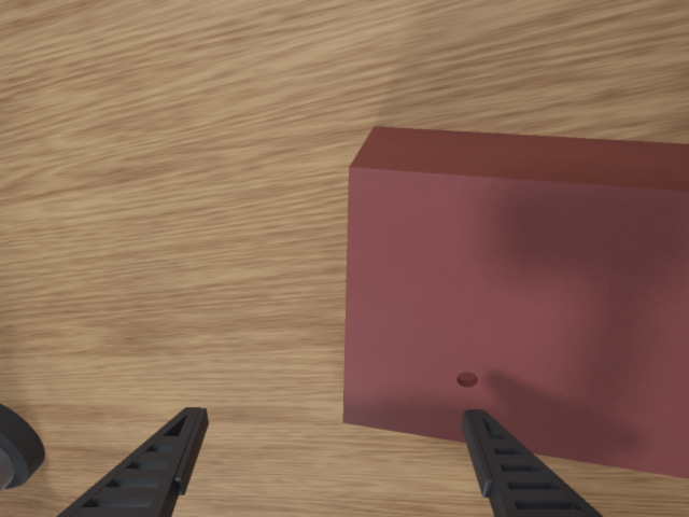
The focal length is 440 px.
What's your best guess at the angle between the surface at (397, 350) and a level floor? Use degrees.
0 degrees.

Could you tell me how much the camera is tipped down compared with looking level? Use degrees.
60 degrees.

